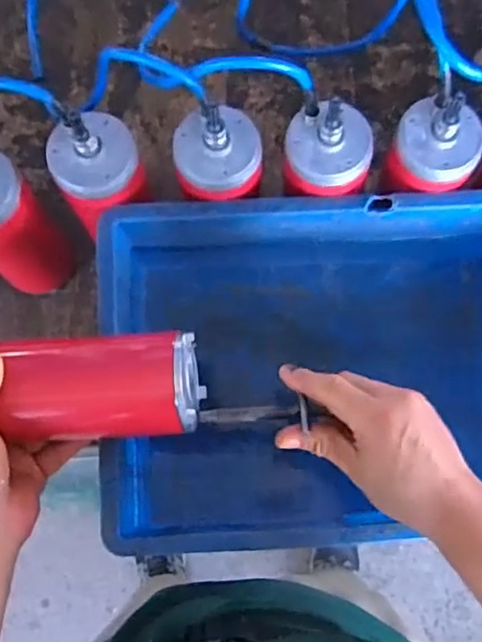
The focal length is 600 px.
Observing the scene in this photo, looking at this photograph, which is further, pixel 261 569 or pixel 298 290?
pixel 261 569

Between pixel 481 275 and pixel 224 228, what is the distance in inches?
10.87

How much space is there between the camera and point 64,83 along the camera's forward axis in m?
0.749

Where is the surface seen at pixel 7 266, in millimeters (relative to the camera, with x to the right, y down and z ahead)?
(-227, -48, 618)

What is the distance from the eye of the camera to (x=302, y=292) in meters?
0.651

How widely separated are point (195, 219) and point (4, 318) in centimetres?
27.0

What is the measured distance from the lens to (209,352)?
2.143ft

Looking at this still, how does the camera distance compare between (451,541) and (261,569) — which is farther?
(261,569)

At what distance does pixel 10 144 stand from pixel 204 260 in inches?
10.78

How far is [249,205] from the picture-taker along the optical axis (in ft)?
1.805

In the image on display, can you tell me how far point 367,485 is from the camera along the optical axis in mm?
421

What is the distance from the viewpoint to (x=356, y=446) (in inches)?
16.77

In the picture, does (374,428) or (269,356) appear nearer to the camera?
(374,428)

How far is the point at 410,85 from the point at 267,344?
0.362 m

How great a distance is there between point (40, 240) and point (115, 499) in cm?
29.9

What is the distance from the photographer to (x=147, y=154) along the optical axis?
742 millimetres

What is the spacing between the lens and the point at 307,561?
1.282 m

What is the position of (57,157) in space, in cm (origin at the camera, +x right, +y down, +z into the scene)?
(-15.1, -13.2, 53.7)

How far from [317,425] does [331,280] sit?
9.72 inches

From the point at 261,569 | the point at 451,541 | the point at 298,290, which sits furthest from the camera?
the point at 261,569

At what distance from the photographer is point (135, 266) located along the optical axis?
628mm

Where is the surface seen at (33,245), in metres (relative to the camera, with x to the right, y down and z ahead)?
(-0.210, -0.071, 0.645)

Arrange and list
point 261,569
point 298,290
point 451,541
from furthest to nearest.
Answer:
point 261,569 → point 298,290 → point 451,541
